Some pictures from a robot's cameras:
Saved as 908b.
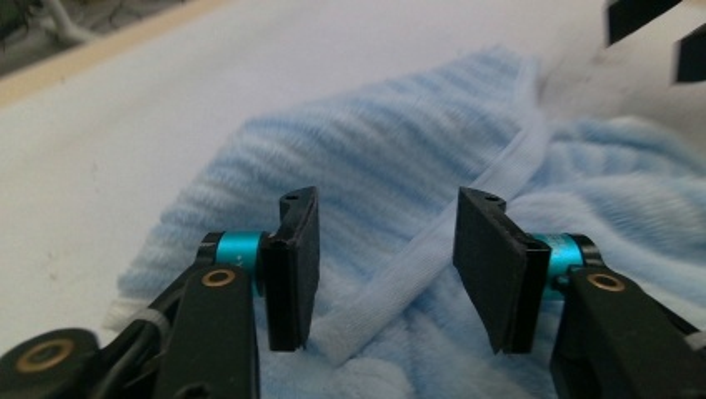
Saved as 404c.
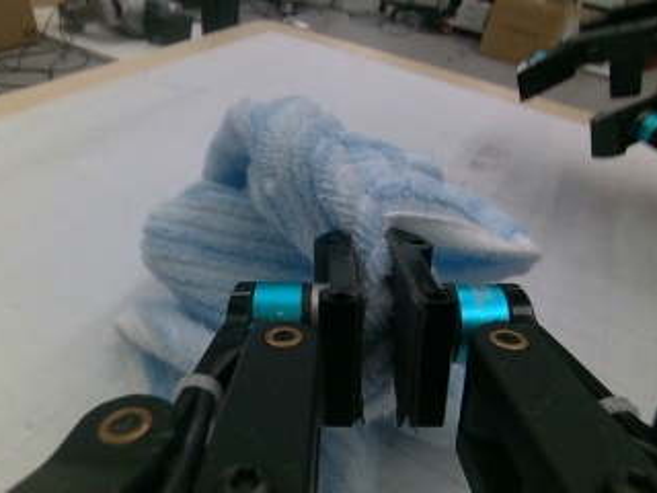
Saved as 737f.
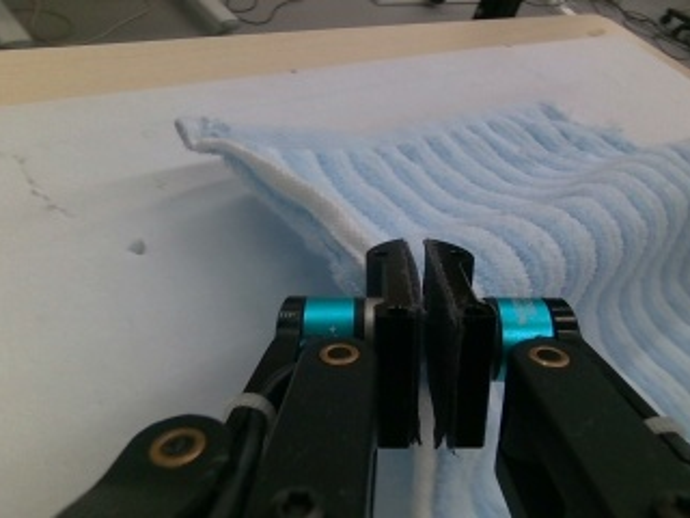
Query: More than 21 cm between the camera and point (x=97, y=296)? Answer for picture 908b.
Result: No
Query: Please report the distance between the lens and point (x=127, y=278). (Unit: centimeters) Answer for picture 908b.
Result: The camera is 13.6 cm from point (x=127, y=278).
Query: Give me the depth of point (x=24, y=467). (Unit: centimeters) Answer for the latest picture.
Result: Approximately 12.1 cm.
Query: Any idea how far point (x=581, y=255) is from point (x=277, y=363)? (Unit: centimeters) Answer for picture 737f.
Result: Straight line: 14.1 cm.
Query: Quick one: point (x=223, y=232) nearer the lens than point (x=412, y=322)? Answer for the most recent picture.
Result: No
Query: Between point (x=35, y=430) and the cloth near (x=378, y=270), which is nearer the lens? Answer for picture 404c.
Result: Going with the cloth near (x=378, y=270).
